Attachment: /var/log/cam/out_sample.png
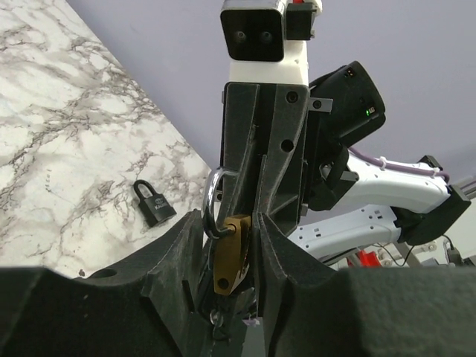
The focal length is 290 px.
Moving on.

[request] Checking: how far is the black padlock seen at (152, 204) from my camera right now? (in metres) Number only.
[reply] 0.503
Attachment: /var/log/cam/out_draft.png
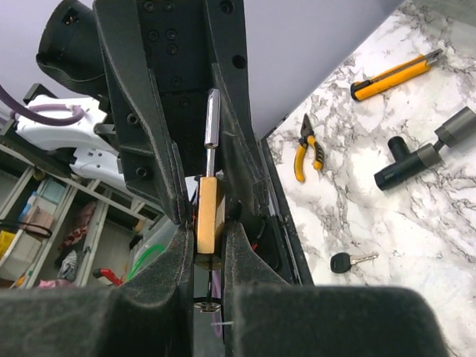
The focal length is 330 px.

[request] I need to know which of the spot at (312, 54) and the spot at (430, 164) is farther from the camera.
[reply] spot at (312, 54)
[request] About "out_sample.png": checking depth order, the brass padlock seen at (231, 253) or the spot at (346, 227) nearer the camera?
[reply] brass padlock seen at (231, 253)
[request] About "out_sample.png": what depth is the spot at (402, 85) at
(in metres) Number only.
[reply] 0.636
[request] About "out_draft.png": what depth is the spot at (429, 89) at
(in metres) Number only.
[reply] 0.452
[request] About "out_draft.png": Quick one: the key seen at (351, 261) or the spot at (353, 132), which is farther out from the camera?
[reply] spot at (353, 132)
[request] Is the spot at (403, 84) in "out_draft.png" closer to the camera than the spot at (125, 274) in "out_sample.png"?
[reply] no
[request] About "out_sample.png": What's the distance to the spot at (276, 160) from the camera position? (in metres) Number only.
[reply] 0.179
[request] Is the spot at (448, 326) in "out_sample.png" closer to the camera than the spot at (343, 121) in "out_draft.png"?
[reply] yes
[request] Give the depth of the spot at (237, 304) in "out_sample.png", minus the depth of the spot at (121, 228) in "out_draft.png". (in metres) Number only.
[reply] -2.455
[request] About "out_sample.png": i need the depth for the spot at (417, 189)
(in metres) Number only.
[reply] 0.395
